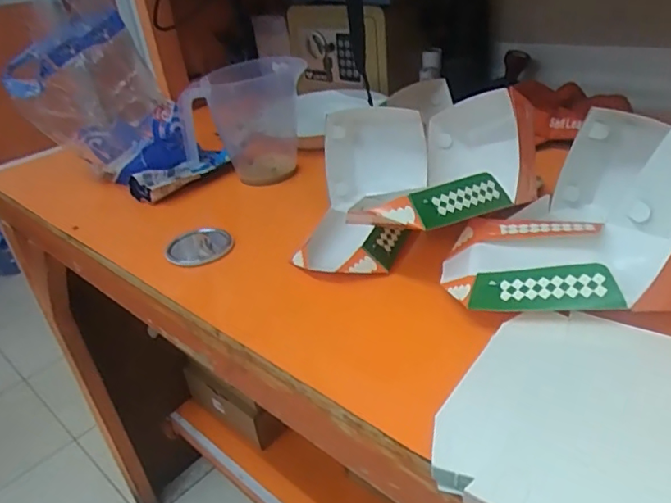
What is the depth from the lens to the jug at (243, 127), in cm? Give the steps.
Opposite edges: (257, 58), (256, 185)
Physical size across the view ≈ 16.8 cm
Size in pixels = sqrt((257 - 256)^2 + (185 - 58)^2) = 127 px
Focal length ≈ 540 px
Depth = focal length * physical size / size in pixels = 540 * 16.8 / 127 = 71.4 cm
